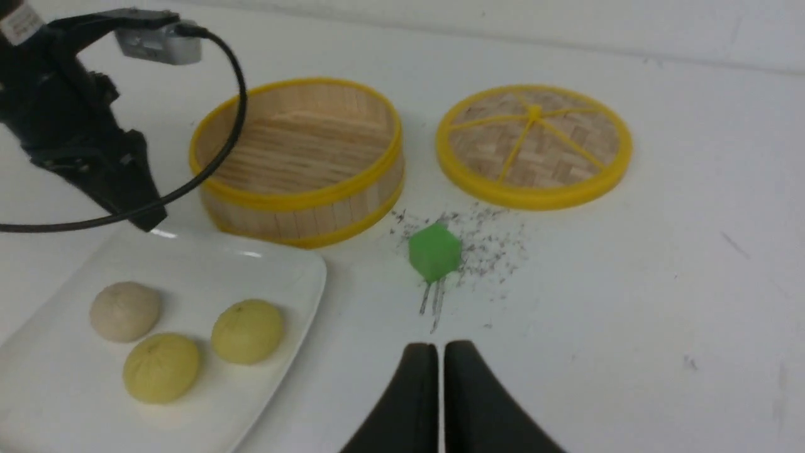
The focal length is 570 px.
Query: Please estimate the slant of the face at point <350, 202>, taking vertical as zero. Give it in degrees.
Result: 1 degree.
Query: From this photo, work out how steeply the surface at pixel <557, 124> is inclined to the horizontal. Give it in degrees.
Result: 9 degrees.
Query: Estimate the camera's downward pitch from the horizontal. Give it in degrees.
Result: 43 degrees.
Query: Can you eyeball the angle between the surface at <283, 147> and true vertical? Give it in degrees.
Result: 89 degrees.
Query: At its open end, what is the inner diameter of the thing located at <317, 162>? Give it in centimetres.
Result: 21 cm.
